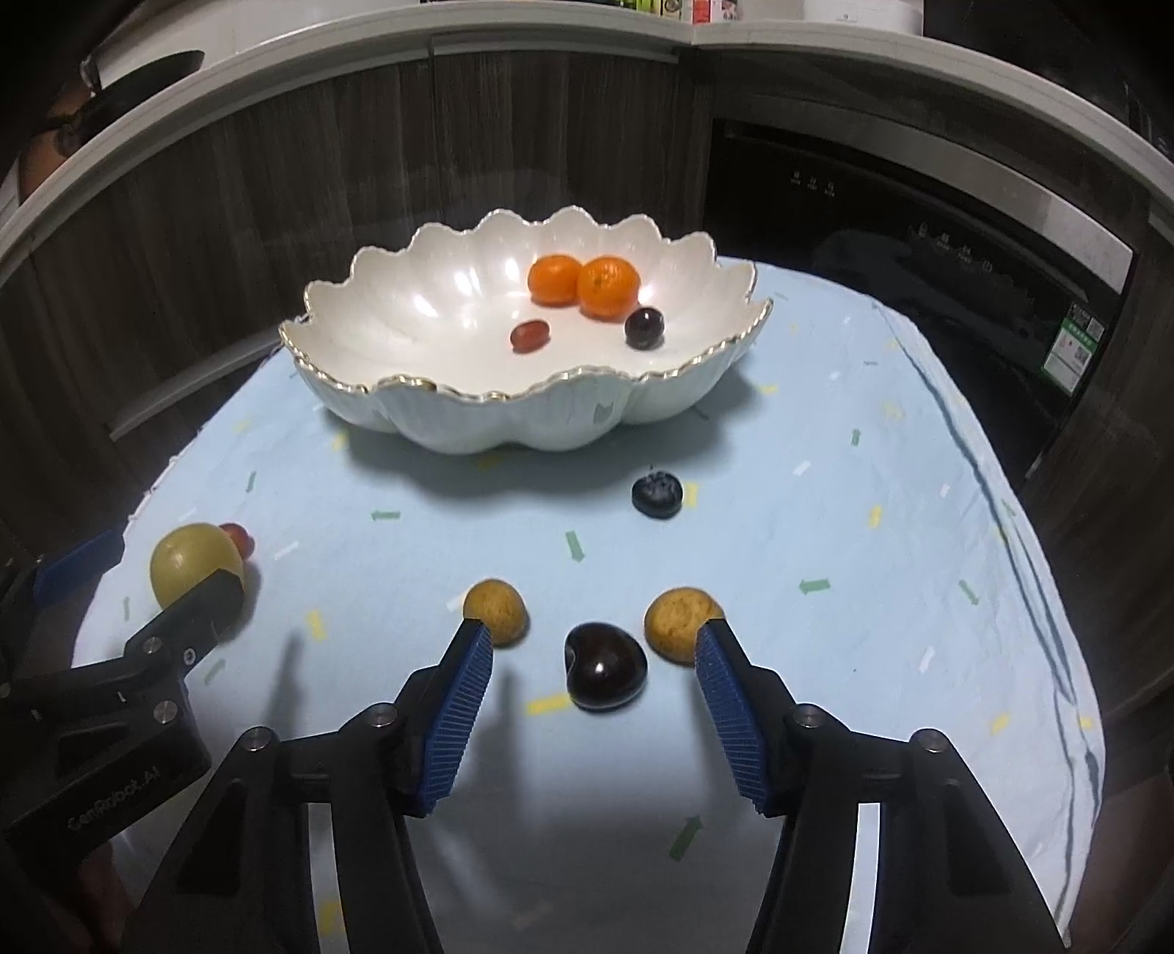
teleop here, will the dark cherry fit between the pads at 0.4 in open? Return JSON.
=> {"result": false}
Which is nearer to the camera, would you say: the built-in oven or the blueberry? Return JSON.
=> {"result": "blueberry"}
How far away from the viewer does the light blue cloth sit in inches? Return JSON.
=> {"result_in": 7.5}
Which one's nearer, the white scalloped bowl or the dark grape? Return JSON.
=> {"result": "white scalloped bowl"}
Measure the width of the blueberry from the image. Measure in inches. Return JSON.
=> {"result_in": 0.9}
